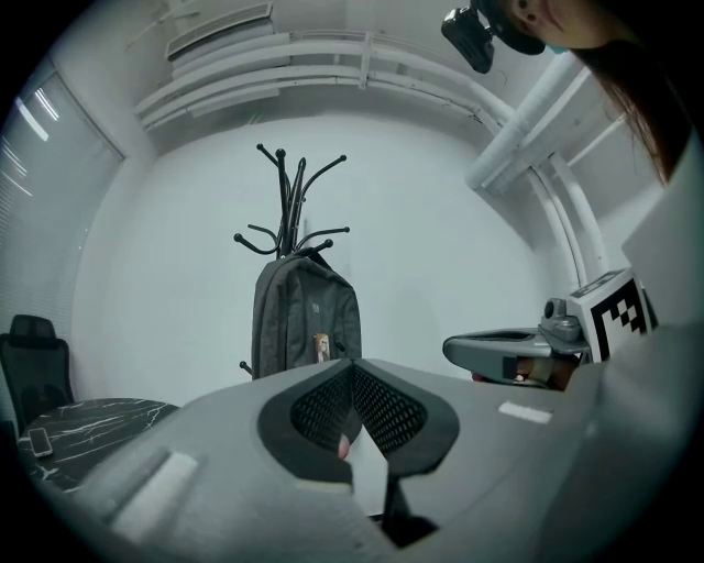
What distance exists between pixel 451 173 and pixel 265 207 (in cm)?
122.6

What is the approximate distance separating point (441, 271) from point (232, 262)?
977mm

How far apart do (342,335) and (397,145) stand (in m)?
1.285

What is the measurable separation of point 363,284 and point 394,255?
20.0 centimetres

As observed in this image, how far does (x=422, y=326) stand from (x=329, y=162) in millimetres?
1021

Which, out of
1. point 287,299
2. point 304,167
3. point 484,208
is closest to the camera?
point 287,299

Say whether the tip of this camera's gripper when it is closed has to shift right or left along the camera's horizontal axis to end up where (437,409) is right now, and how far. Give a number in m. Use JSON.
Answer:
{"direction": "right", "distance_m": 0.026}

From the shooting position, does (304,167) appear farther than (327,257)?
No

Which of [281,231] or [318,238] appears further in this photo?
[318,238]

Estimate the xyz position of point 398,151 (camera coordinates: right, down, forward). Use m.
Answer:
(0.326, -0.891, 0.949)

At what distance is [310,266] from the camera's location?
35.0 centimetres

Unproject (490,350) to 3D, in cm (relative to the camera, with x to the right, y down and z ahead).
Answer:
(12.0, 6.1, 11.3)

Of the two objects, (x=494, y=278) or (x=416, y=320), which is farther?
(x=494, y=278)

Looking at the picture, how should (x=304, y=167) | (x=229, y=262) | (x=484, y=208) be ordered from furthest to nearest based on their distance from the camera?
1. (x=484, y=208)
2. (x=229, y=262)
3. (x=304, y=167)

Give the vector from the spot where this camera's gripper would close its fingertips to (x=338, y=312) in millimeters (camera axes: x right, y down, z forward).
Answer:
(-42, 32, 318)

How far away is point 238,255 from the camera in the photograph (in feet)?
2.186

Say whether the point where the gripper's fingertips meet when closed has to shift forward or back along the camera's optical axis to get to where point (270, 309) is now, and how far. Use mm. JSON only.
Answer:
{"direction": "forward", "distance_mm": 115}

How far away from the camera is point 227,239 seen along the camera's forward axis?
681 mm

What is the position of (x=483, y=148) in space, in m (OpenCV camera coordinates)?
(1.356, -1.354, 1.160)

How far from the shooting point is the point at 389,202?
0.815 m

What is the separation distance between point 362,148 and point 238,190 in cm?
80.9

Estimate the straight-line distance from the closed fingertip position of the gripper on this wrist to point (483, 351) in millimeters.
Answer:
110

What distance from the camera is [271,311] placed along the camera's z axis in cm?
22.5

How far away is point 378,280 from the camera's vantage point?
2.299ft

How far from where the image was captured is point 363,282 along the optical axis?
0.693m

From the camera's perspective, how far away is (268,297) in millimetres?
234

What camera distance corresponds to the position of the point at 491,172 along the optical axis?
2.597 ft
